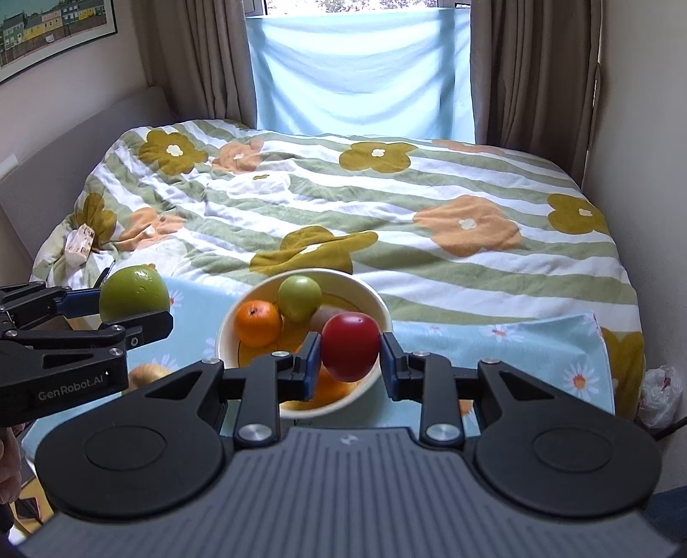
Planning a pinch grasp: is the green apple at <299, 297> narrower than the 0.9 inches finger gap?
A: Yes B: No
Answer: B
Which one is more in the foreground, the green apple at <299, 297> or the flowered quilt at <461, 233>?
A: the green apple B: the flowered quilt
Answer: A
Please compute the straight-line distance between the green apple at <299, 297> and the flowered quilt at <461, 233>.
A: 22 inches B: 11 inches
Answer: A
